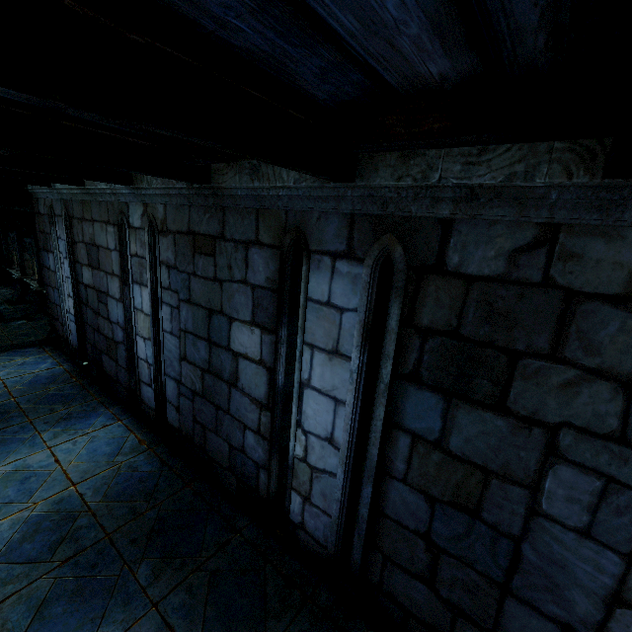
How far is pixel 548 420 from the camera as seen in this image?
6.70ft

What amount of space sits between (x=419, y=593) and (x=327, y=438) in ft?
5.09

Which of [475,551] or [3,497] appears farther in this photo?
[3,497]

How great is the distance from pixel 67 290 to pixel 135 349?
350cm

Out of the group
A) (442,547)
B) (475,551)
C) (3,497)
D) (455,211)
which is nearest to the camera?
(455,211)

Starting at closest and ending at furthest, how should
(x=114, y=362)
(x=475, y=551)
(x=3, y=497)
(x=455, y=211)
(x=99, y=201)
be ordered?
(x=455, y=211) < (x=475, y=551) < (x=3, y=497) < (x=99, y=201) < (x=114, y=362)

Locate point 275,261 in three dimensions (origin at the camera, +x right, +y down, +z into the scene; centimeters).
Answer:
(-43, -57, 330)

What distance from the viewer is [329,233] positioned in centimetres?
284

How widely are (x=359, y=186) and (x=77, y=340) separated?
27.1ft

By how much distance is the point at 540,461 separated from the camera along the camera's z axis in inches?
83.3

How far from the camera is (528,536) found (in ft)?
7.32

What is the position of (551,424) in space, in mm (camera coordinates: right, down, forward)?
(1518, 697, 2037)

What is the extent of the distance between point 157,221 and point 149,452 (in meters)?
3.67

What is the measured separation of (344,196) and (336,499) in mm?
2973

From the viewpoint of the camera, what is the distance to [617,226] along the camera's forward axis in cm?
171

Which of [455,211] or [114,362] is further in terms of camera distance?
[114,362]

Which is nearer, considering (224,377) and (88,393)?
(224,377)

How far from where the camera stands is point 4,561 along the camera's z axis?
342cm

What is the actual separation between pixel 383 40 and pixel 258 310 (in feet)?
9.08

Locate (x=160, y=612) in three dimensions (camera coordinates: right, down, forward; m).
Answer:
(-1.52, 2.91, 3.10)

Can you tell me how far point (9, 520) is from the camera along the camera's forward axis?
12.6ft

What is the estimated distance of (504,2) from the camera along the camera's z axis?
2.90ft

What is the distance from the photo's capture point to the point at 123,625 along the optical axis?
2.97 metres
